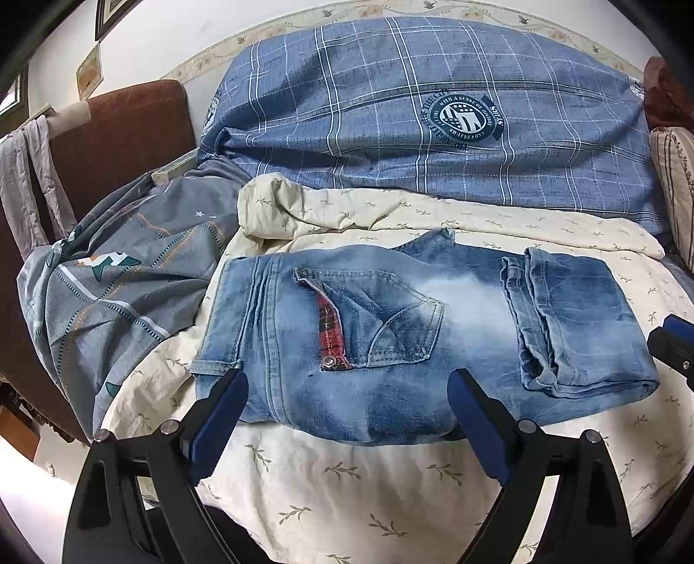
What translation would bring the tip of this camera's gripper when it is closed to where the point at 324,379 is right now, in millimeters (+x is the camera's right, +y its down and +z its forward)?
(-14, 19, 42)

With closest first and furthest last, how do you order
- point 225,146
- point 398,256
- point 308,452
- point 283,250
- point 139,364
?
point 308,452, point 139,364, point 398,256, point 283,250, point 225,146

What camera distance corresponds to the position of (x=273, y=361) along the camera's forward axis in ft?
0.607

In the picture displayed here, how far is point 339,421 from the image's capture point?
146mm

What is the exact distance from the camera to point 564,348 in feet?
0.535

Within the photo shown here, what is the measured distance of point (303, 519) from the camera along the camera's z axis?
0.449ft

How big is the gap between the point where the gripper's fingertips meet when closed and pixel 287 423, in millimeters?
61

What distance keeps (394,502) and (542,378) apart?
0.436 ft

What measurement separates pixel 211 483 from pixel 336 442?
0.109 m

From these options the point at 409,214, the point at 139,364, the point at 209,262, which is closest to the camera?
the point at 139,364

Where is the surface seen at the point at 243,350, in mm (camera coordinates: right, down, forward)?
(-82, 41, 201)

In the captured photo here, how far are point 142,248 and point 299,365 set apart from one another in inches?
11.18

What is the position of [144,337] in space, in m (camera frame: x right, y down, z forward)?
(-0.211, 0.040, 0.220)

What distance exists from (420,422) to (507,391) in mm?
76

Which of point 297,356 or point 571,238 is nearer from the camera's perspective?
point 297,356

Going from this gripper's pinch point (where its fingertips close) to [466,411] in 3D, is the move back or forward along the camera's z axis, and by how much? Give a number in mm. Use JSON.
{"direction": "back", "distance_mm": 43}

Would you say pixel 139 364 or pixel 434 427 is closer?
pixel 434 427

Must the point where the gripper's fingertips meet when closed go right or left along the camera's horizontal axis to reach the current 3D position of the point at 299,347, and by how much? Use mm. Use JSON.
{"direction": "left", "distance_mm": 34}

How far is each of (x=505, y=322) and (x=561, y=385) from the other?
0.269ft

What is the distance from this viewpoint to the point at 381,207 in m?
0.430

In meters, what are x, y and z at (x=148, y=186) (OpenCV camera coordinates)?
(-0.421, -0.240, 0.417)

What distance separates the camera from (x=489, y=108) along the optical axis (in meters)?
0.352

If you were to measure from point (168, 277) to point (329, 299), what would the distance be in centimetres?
22.5

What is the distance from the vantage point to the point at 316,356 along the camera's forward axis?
18.9 centimetres

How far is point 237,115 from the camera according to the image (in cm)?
42.0

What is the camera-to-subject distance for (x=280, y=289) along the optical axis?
9.43 inches

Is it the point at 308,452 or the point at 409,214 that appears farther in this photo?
the point at 409,214
